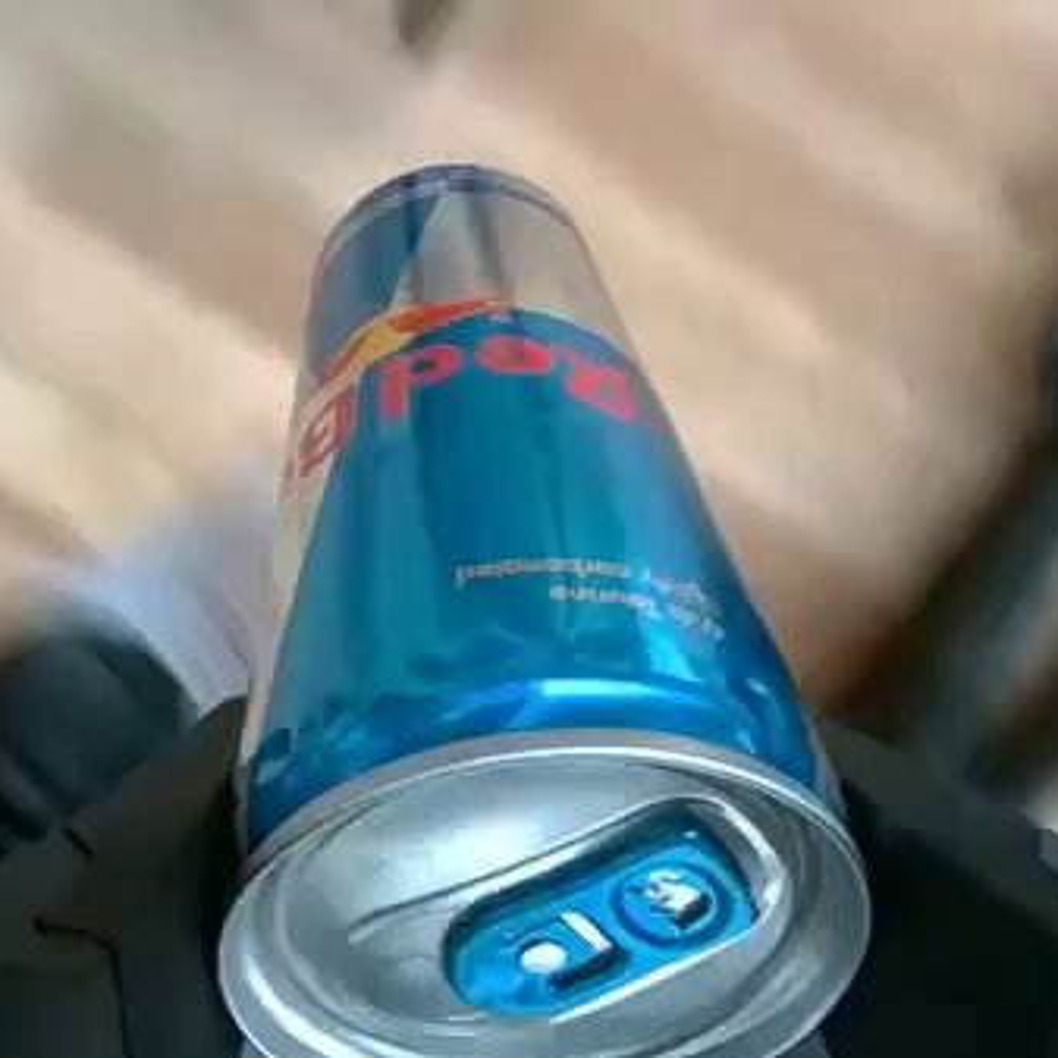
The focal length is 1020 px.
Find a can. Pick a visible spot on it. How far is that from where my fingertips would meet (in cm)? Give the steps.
Where the fingertips would meet: at (541, 739), depth ≈ 10.9 cm
Can: at (544, 930), depth ≈ 7.7 cm
Ahead = object depth - fingertip depth = 7.7 - 10.9 = -3.2 cm
Right of the fingertips ≈ -0.3 cm
Down from the fingertips ≈ 0.9 cm
Straight-line distance = sqrt(ahead^2 + right^2 + down^2) = sqrt((-3.2)^2 + (-0.3)^2 + 0.9^2) = 3.3 cm
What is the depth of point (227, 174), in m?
0.301
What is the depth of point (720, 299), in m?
0.296
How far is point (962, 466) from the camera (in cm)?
30.3
